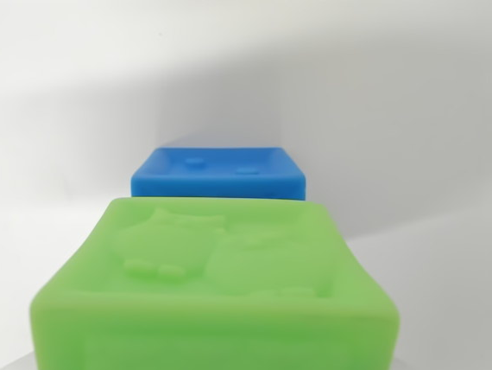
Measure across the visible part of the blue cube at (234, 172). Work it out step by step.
Actual size ≈ 5.3 cm
Edges: (137, 170), (303, 174)
Size in pixels = √((303 - 137)² + (174 - 170)²) = 166 px
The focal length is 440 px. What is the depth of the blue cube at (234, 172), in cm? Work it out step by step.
Depth = focal length × actual size / size in pixels = 440 × 5.3 / 166 = 14.0 cm
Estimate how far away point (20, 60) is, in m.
0.17
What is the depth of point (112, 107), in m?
0.18
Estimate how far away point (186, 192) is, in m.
0.14
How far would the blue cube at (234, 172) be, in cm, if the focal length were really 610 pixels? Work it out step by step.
Depth = focal length × actual size / size in pixels = 610 × 5.3 / 166 = 19.5 cm
